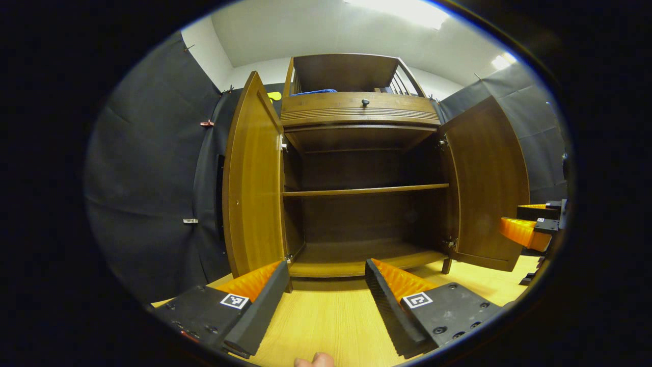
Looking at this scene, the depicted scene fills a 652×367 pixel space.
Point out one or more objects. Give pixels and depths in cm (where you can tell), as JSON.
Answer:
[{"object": "bottom board", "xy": [356, 255], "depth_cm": 61.2}, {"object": "small dark knob", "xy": [364, 102], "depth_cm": 45.7}, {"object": "light wooden floor", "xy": [326, 326]}]

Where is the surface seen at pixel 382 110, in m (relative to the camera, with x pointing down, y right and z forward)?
(-0.285, 0.193, 0.468)

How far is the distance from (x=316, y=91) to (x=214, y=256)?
45.62 inches

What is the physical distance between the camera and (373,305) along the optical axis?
0.334 metres

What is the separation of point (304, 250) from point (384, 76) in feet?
3.857

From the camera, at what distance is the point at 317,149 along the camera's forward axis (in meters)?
0.747

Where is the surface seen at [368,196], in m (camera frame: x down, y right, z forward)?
(0.062, 0.217, 0.792)

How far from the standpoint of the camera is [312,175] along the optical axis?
2.635ft

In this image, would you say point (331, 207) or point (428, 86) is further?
point (428, 86)

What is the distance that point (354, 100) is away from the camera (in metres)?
0.483

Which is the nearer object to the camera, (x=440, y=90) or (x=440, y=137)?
(x=440, y=137)

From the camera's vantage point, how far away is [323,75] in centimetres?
75.3

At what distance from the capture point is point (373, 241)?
2.556ft

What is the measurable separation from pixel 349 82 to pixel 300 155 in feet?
2.018

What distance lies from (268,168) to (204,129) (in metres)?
0.915

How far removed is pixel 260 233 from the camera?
0.270m

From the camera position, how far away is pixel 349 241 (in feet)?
2.579

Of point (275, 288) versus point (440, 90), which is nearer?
point (275, 288)
